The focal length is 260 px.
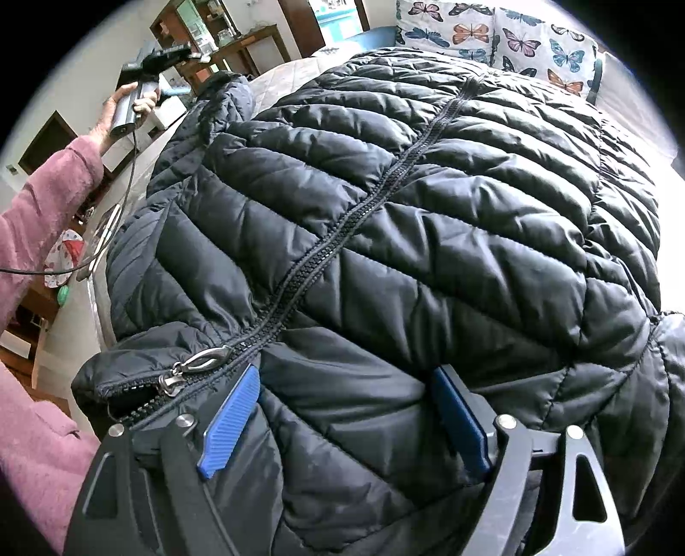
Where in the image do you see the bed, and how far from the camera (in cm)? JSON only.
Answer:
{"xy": [291, 72], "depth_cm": 37.4}

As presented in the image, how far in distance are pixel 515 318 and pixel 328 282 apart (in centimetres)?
9.0

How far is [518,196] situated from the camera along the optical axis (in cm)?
11.3

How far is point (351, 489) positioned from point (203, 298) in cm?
12.5

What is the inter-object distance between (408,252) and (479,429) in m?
0.084

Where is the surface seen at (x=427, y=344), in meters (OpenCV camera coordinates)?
(0.036, 0.023, 0.108)

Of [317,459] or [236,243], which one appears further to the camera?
[236,243]

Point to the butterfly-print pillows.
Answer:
(492, 38)

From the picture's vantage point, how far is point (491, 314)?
0.101 metres

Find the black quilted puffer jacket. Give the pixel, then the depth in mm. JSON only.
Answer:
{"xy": [385, 213], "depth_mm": 135}

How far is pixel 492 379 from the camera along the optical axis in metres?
0.097

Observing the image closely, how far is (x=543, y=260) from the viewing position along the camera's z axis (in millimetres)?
96

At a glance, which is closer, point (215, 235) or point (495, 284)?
point (495, 284)

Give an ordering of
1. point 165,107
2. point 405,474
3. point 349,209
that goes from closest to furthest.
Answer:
point 405,474 < point 349,209 < point 165,107

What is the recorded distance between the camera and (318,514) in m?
0.078

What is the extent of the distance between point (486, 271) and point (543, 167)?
98mm

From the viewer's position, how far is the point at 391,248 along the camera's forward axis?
125mm

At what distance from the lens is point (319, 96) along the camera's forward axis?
19.8 centimetres

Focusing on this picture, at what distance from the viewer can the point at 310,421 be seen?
10.5 centimetres

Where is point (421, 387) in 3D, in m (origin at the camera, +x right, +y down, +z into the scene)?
(0.033, 0.042, 0.105)
